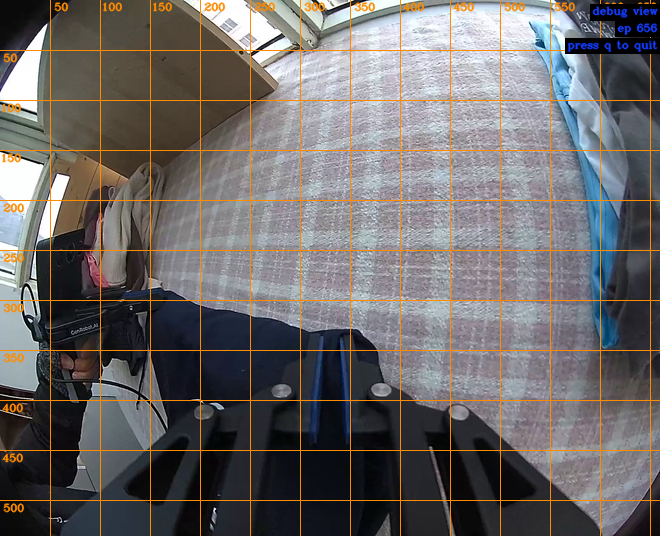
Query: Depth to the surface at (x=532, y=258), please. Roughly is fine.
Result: Close to 108 millimetres.
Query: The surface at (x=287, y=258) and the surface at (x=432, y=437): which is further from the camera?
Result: The surface at (x=287, y=258) is more distant.
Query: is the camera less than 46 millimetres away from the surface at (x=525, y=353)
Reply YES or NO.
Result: NO
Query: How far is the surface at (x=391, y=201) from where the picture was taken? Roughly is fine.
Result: About 159 millimetres.
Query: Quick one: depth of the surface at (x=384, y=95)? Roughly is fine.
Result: 178 millimetres from the camera.
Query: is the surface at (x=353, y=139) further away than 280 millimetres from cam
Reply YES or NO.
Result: NO
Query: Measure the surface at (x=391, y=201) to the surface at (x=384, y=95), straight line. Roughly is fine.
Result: I'd say 111 millimetres.
